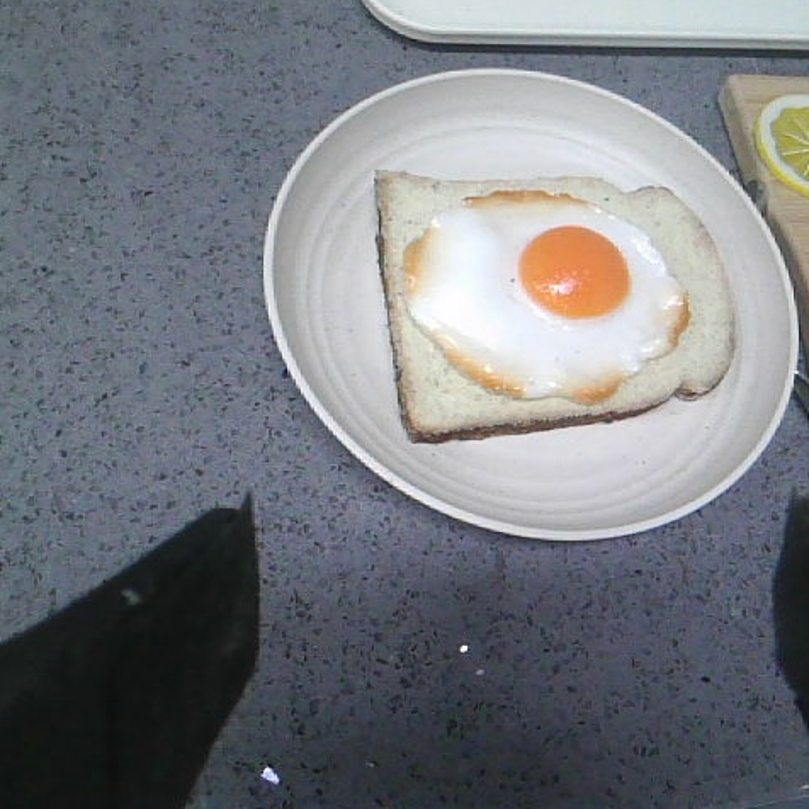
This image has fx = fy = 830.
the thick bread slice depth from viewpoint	284 mm
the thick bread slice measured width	135 mm
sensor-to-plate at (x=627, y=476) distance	298 mm
